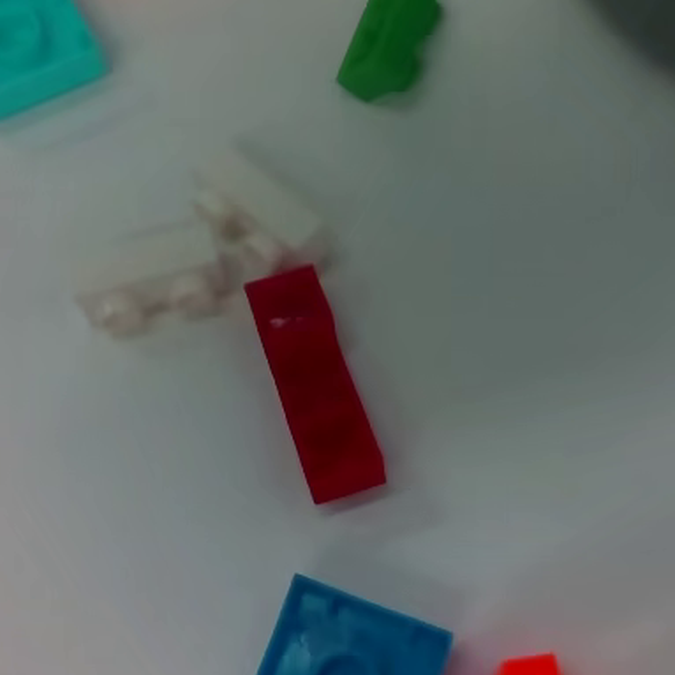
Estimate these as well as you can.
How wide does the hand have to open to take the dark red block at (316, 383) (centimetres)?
Approx. 1.5 centimetres.
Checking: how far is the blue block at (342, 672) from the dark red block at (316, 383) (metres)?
Approx. 0.057 metres.
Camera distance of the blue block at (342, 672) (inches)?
Approx. 7.9 inches.
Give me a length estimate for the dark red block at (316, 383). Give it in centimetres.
Approx. 5.1 centimetres.
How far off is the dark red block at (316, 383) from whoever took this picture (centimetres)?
Approx. 22.0 centimetres.
